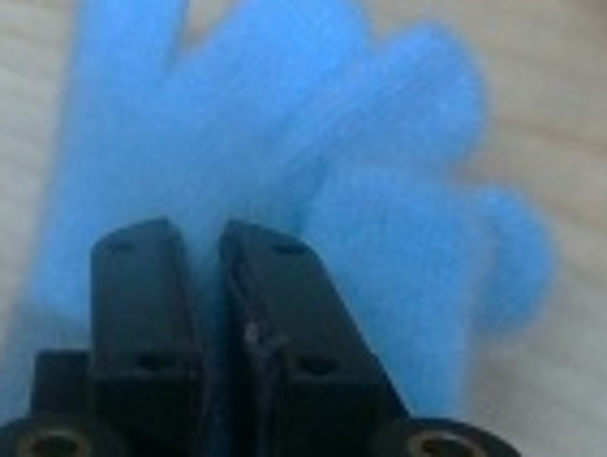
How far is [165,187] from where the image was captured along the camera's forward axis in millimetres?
159

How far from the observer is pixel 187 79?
0.168 metres

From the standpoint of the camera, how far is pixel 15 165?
0.161m

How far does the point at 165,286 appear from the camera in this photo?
91 mm

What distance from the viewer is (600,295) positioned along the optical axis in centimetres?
16.0

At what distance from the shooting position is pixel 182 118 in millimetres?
165

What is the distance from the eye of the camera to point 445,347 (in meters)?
0.121

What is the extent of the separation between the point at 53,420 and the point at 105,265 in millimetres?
25

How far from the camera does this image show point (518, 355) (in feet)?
0.505

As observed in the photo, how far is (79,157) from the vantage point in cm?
16.1

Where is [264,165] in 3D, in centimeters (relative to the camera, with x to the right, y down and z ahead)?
(-0.7, -1.0, 15.8)

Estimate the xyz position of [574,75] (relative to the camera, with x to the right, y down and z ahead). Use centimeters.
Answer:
(4.6, -2.7, 18.0)

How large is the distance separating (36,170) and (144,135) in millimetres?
20

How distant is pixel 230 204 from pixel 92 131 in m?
0.030

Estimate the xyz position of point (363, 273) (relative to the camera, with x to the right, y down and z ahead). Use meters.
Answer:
(0.007, 0.006, 0.129)
